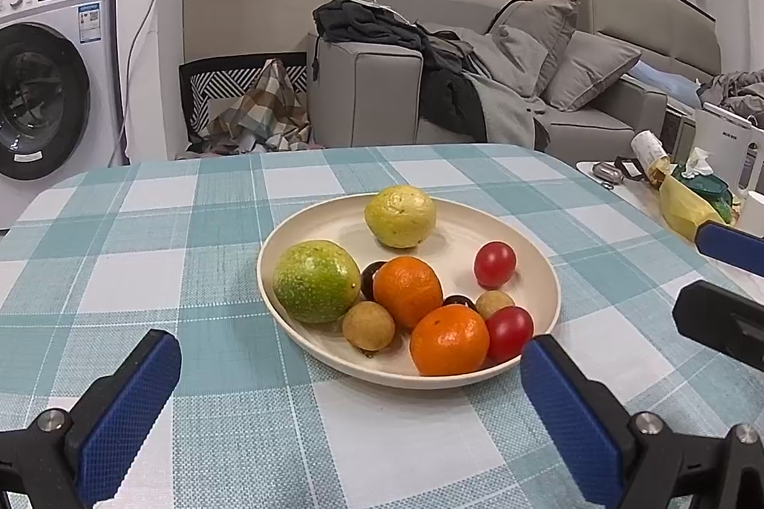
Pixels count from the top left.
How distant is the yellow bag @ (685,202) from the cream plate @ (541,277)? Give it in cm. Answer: 51.0 cm.
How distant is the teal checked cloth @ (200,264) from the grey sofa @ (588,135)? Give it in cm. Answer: 135.9 cm.
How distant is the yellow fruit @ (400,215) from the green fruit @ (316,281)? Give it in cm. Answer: 9.9 cm.
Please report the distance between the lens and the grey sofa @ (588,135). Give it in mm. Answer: 1219 mm.
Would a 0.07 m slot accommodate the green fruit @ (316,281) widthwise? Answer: Yes.
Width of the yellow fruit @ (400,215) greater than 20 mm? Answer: Yes.
